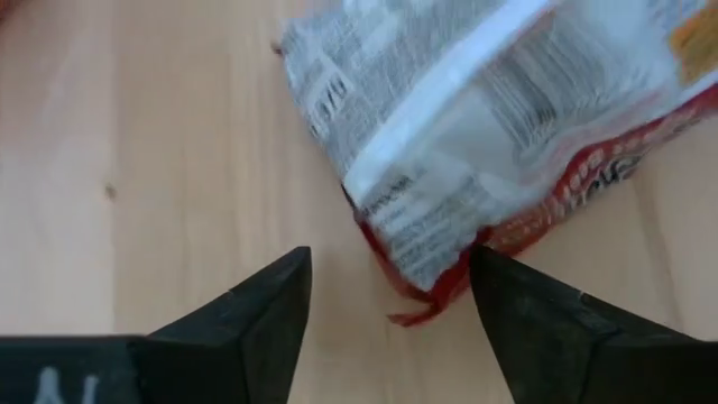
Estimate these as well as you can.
From the jaws, how far left or right is the packet at [469, 99]?
Right by 0.6 inches.
need the TCP aimed at the packet at [469, 99], camera frame up or down?
(a) down (b) up
(b)
